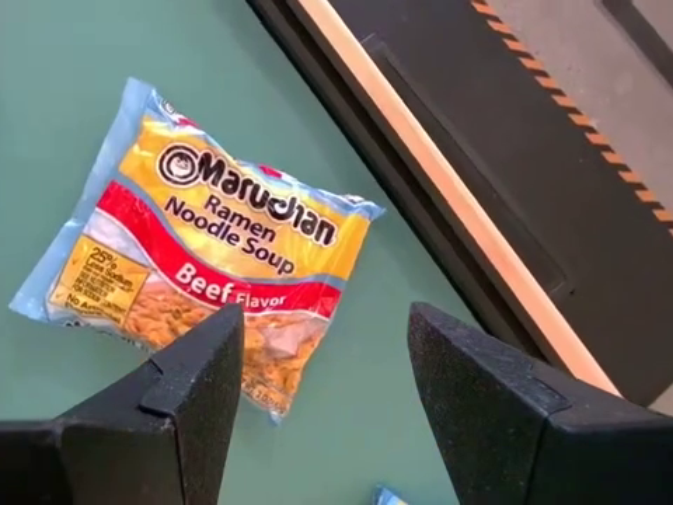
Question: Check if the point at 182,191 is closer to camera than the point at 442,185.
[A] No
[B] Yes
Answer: [B]

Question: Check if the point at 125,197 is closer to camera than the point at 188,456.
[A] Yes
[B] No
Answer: [B]

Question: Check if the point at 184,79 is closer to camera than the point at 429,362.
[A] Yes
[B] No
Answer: [B]

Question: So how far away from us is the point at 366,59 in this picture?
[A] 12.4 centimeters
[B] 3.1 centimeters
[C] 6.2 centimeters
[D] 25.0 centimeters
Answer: [D]

